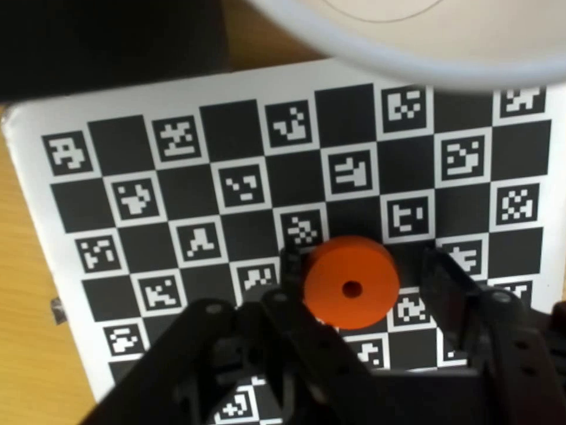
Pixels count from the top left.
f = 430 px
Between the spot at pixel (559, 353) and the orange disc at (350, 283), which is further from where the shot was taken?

the orange disc at (350, 283)

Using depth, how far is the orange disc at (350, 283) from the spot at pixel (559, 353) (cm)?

7.0 cm

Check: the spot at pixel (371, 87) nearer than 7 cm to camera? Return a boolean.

false

